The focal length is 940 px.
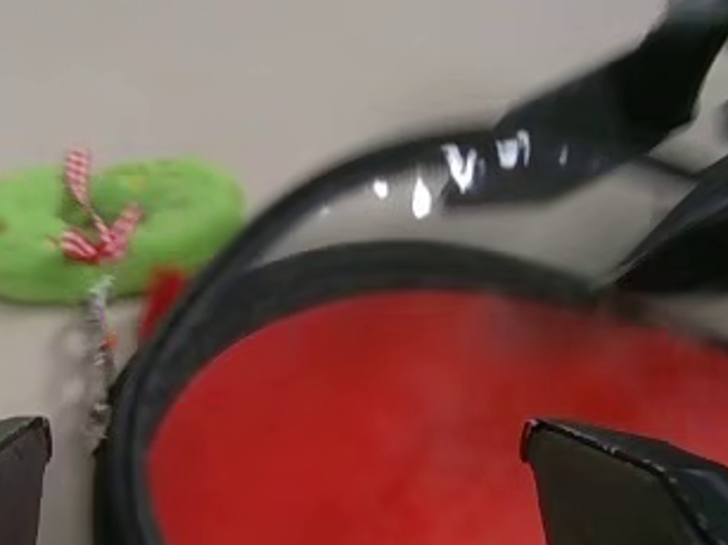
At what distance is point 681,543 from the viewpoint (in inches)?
2.96

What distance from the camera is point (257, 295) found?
0.714 feet

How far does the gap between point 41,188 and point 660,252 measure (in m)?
0.170

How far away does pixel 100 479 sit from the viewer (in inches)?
6.99

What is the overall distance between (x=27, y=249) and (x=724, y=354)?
0.176 m

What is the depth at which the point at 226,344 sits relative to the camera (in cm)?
20.6

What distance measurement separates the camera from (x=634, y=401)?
225 mm

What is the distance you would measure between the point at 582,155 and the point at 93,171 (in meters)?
0.152

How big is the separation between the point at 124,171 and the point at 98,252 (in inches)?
1.95

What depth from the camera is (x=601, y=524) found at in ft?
0.296

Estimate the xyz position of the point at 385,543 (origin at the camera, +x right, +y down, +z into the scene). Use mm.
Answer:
(4, 52, 177)

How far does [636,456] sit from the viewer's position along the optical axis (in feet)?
0.283

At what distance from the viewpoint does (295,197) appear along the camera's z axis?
0.790ft

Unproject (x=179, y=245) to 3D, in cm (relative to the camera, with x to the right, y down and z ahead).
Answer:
(-4.9, -0.7, 24.8)

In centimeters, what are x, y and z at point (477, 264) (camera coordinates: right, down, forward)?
(2.8, -0.2, 24.8)

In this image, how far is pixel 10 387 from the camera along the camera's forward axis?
21.3 cm
